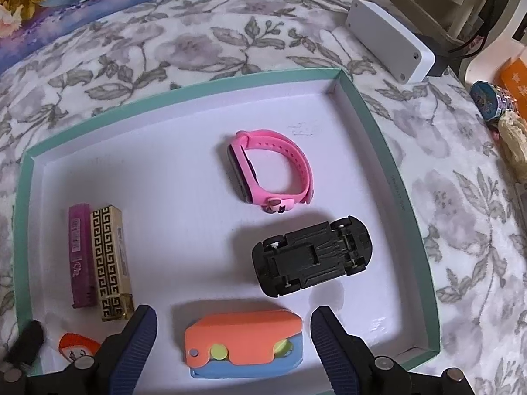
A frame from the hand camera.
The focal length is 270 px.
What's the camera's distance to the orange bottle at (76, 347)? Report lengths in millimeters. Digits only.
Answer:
150
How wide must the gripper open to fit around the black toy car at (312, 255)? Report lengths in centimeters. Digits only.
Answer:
3.4
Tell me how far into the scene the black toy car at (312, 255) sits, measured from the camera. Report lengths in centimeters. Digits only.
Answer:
14.9
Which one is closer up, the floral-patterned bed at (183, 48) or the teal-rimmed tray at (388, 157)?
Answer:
teal-rimmed tray
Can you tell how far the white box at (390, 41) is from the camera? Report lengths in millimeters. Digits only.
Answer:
184
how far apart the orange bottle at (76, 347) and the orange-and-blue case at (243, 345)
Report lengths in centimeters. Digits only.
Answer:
11.3
